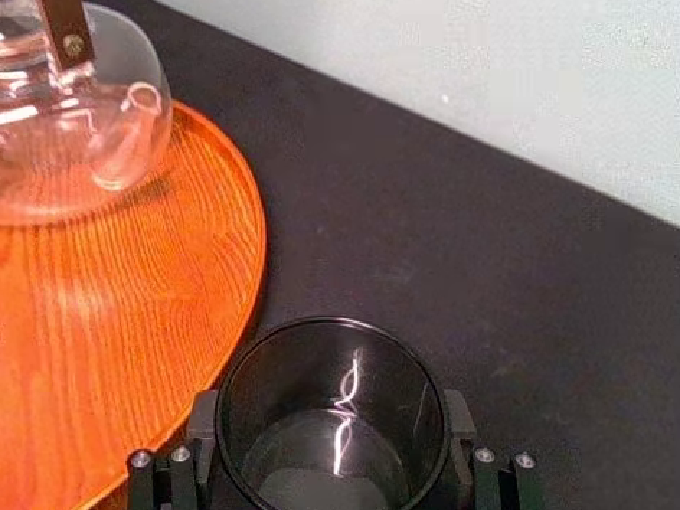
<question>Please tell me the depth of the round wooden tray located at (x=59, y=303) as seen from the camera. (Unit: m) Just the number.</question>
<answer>0.258</answer>
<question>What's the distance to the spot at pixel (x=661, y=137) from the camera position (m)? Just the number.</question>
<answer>0.309</answer>
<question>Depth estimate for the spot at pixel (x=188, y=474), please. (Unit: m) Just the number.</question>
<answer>0.150</answer>
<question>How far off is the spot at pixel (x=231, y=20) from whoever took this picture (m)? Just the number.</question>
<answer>0.469</answer>
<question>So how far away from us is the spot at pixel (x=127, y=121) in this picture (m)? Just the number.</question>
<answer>0.245</answer>
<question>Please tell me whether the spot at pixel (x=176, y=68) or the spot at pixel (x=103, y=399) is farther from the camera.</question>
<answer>spot at pixel (x=176, y=68)</answer>
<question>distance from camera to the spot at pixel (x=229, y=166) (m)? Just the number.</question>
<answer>0.331</answer>
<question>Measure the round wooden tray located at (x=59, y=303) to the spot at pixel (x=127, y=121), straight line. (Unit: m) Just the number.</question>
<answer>0.091</answer>
